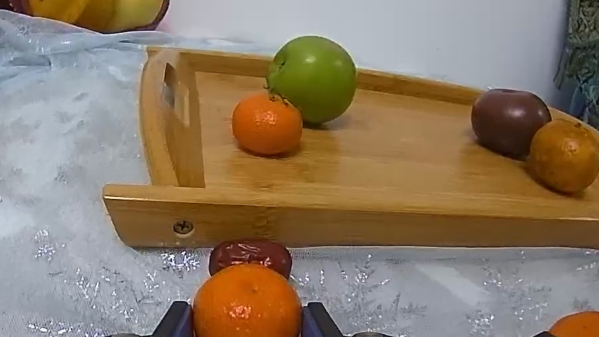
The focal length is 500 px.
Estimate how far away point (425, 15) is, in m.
0.757
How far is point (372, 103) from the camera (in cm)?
40.9
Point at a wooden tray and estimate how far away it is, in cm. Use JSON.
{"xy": [388, 202], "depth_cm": 21.1}
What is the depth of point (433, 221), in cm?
21.4
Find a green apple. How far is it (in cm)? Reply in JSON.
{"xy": [312, 79], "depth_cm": 30.7}
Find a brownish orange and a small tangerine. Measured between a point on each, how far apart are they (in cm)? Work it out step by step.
Brownish orange: pixel (563, 157), depth ≈ 28.4 cm
Small tangerine: pixel (267, 123), depth ≈ 27.1 cm
Difference in the image plane ≈ 19.9 cm
Depth difference = 28.4 − 27.1 = 1.3 cm
Distance = √(difference in the image plane² + depth difference²) = √(19.9² + 1.3²) = 19.9 cm
